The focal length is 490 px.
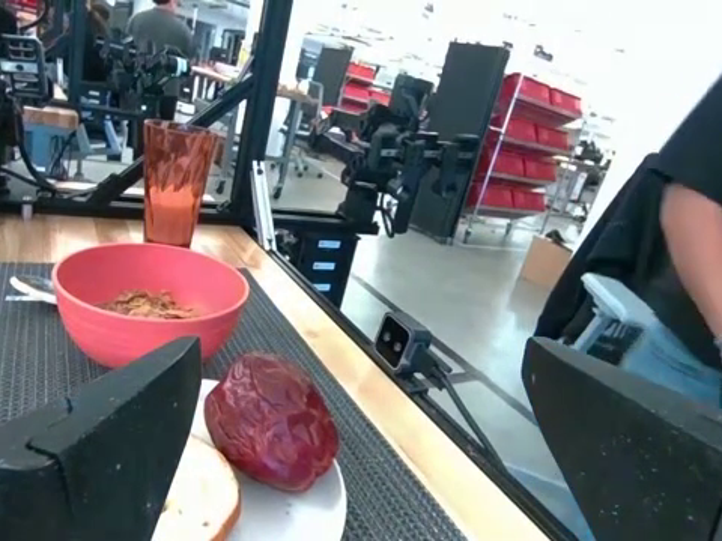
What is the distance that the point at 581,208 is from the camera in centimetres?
516.1

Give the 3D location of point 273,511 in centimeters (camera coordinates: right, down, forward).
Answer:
(-5.1, 14.0, 27.6)

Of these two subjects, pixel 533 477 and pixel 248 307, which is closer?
pixel 248 307

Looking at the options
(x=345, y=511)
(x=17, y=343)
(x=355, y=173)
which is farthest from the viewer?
(x=355, y=173)

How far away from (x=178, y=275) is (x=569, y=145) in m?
5.179

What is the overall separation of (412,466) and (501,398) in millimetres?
2039

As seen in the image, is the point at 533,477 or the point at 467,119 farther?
the point at 467,119

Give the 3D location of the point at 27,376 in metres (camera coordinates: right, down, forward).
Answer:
(-0.247, 0.079, 0.340)

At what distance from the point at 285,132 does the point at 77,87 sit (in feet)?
10.116

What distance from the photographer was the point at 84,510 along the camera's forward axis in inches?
2.41

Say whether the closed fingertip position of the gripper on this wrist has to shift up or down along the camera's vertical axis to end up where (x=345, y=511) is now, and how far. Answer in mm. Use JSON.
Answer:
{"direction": "down", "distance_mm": 120}

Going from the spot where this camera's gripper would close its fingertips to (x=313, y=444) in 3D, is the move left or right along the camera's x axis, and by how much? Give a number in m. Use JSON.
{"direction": "left", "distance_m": 0.031}

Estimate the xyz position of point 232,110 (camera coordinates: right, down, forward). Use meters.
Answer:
(-0.196, -0.242, 0.726)

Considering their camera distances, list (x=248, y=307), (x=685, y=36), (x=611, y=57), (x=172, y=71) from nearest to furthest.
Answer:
1. (x=248, y=307)
2. (x=172, y=71)
3. (x=685, y=36)
4. (x=611, y=57)

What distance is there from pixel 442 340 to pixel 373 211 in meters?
1.860

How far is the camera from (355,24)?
15.919ft

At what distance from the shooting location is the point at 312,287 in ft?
2.072

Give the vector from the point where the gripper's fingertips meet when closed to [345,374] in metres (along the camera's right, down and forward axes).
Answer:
(-0.018, 0.079, 0.350)

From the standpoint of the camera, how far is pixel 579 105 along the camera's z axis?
15.295 ft

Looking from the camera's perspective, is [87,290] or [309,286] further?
[309,286]

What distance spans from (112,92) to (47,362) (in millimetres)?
1892

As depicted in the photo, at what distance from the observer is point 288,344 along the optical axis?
19.01 inches

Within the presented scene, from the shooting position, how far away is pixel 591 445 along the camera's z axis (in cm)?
8.7

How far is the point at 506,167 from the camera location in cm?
483.0

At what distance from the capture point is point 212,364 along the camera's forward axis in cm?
41.5

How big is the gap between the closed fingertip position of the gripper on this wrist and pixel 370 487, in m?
0.257

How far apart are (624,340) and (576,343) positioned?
12.2cm
